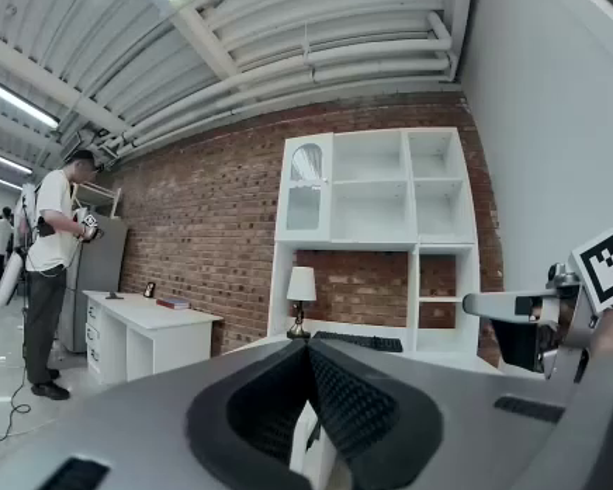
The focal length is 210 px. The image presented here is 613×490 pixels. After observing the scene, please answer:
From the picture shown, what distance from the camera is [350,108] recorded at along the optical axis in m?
1.498

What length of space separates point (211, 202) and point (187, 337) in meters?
1.104

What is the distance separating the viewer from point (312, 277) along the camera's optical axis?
1.114 meters

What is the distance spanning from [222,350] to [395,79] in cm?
240.3

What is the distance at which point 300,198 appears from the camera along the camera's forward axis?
44.15 inches

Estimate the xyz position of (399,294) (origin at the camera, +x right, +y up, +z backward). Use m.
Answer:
(0.546, -0.290, -1.172)

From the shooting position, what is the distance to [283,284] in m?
1.196

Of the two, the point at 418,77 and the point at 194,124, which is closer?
the point at 418,77

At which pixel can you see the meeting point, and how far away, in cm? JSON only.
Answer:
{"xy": [308, 351], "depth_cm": 10.2}

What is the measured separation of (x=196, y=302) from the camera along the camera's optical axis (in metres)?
1.584

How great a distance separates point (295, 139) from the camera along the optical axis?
1.203 meters

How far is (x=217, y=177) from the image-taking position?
1767mm

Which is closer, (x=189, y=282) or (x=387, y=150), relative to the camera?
(x=387, y=150)

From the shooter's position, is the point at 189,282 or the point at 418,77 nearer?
the point at 418,77

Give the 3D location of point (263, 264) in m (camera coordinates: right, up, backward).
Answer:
(-0.300, -0.139, -1.467)

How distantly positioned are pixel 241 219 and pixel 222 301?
63.9cm

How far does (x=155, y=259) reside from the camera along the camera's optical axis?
1832 mm

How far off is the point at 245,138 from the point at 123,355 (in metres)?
2.025
